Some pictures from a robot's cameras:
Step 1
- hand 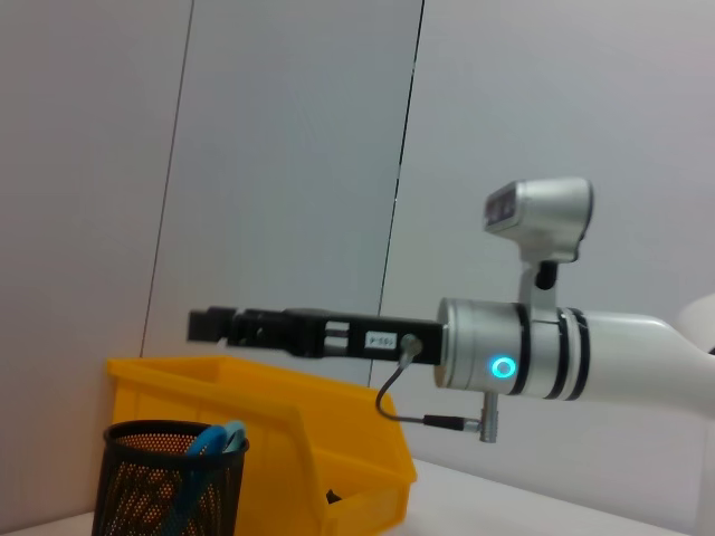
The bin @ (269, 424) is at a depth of four hundred sixty-one millimetres.
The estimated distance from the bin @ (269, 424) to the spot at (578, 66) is six hundred eleven millimetres.
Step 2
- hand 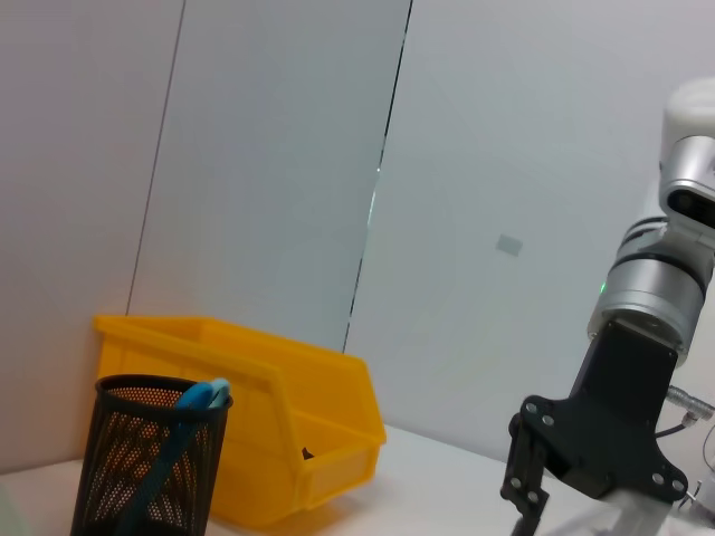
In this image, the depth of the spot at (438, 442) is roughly eight hundred seventy-two millimetres.
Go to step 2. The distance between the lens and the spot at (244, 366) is four hundred eighty-eight millimetres.
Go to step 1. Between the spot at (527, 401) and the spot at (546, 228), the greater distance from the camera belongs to the spot at (527, 401).
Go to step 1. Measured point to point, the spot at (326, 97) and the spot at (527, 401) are four hundred thirty-two millimetres apart.
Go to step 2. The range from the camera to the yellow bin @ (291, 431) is four hundred seventy-two millimetres.
